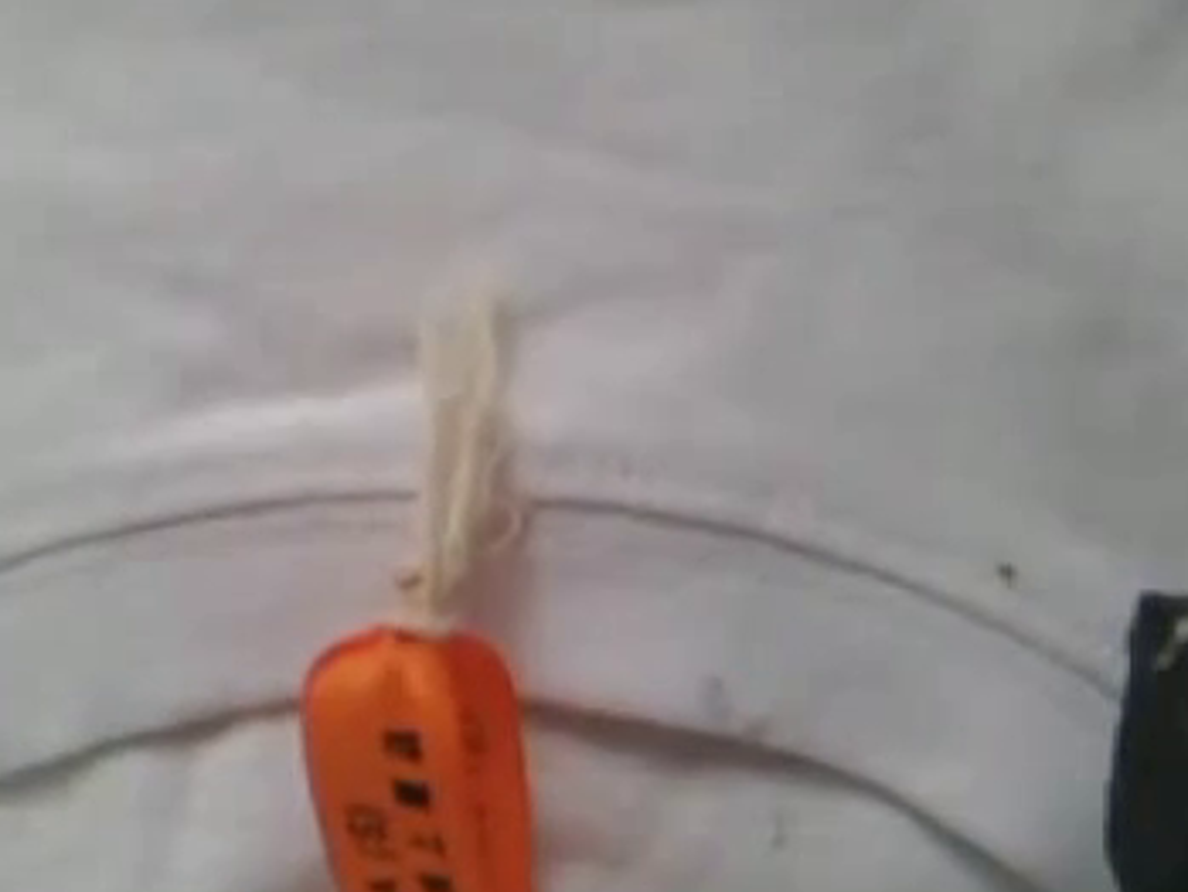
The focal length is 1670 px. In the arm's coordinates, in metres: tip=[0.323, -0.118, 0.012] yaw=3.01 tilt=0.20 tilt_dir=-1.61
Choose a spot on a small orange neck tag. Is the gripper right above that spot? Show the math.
Small orange neck tag: pixel (427, 859)
Where the gripper would land: (522, 589)
Error right in the image ≈ -0.007 m
Error up in the image ≈ -0.016 m
Image right, in the arm's axes = (cos(yaw), sin(yaw)) = (cos(3.01), sin(3.01)) = (-0.991, 0.131)
Image up, in the arm's axes = (-sin(yaw), cos(yaw)) = (-0.131, -0.991)
Move = error right × image right + error up × image up = -0.007 × (-0.991, 0.131) + (-0.016) × (-0.131, -0.991) = (0.009, 0.015) m
New position = tip + move = (0.323, -0.118) + (0.009, 0.015) = (0.332, -0.103) m
Length of the move = √(0.009² + 0.015²) = 0.017 m
Lined up (within 0.02 m)? 0.017 < 0.02, so yes
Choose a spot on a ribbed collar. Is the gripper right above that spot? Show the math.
Ribbed collar: pixel (777, 669)
Where the gripper would land: (522, 589)
Error right in the image ≈ 0.022 m
Error up in the image ≈ -0.007 m
Image right, in the arm's axes = (cos(yaw), sin(yaw)) = (cos(3.01), sin(3.01)) = (-0.991, 0.131)
Image up, in the arm's axes = (-sin(yaw), cos(yaw)) = (-0.131, -0.991)
Move = error right × image right + error up × image up = 0.022 × (-0.991, 0.131) + (-0.007) × (-0.131, -0.991) = (-0.021, 0.010) m
New position = tip + move = (0.323, -0.118) + (-0.021, 0.010) = (0.302, -0.108) m
Length of the move = √((-0.021)² + 0.010²) = 0.023 m
Lined up (within 0.02 m)? 0.023 ≥ 0.02, so no
